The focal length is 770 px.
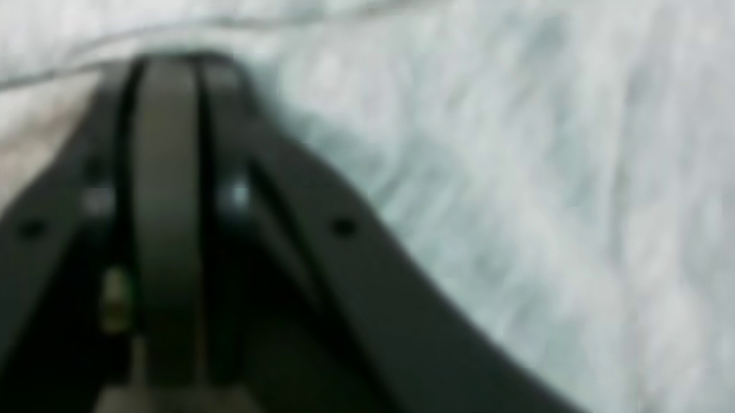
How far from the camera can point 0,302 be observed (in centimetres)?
6.8

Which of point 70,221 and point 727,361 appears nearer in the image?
point 70,221

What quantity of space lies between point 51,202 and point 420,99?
5.7 centimetres

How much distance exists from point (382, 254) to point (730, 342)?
6.5cm

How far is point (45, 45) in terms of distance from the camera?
0.362ft

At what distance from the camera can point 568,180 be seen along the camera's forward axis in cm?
12.1

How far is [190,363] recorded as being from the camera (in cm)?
9.5

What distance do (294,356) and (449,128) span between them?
0.152ft

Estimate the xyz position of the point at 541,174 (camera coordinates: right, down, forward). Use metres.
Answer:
(0.024, -0.005, 0.120)

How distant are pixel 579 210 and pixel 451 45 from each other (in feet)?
0.099

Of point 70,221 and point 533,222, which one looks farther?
point 533,222

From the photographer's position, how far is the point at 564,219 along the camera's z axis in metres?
0.121

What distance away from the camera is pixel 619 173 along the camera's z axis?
122mm

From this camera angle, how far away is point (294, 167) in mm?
93

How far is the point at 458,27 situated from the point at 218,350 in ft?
0.192

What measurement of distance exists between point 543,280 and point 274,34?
5.3cm

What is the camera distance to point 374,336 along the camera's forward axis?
71 millimetres

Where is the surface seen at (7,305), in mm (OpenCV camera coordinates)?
(-34, 10, 68)

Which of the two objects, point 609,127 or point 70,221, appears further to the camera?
point 609,127

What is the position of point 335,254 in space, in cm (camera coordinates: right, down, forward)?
(-0.4, 0.5, 8.1)

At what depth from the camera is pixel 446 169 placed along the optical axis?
0.384 ft
